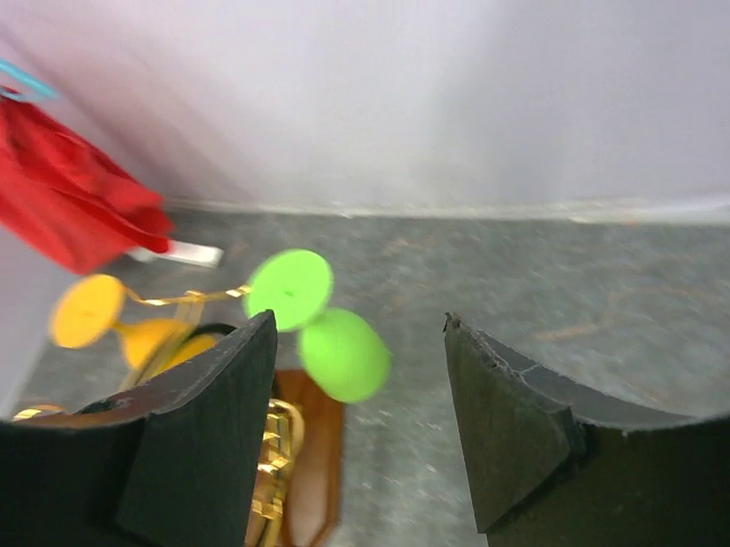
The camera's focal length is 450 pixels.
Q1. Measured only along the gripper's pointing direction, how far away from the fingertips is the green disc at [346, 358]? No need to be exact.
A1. 12 cm

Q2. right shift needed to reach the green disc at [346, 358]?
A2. no

